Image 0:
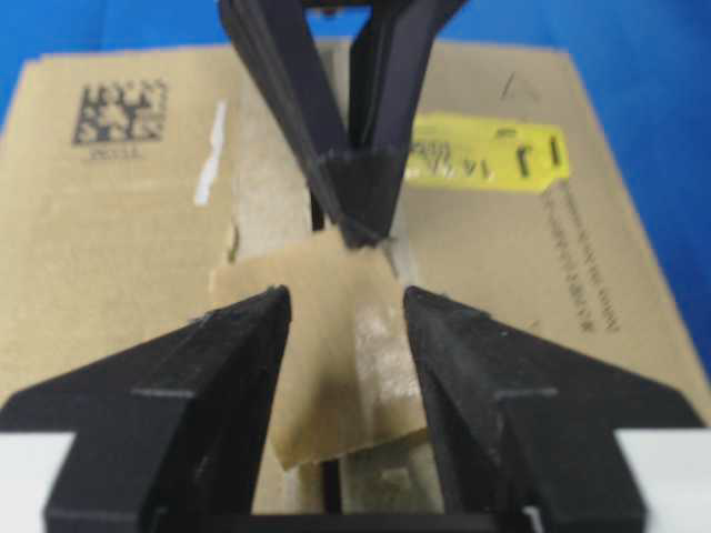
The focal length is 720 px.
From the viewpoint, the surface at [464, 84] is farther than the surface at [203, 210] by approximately 1.7 inches.
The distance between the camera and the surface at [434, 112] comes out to 9.8 inches.
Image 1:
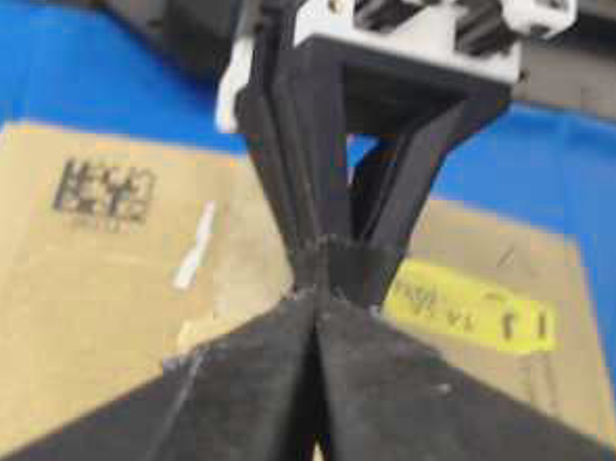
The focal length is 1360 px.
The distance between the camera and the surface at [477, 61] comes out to 13.6 inches.
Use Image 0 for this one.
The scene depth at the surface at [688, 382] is 7.5 inches.
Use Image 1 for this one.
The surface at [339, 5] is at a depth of 13.2 inches.
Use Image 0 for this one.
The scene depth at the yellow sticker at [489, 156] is 9.4 inches.
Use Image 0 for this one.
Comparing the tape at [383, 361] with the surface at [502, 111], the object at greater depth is the surface at [502, 111].
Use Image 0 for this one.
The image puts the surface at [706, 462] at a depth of 2.8 inches.
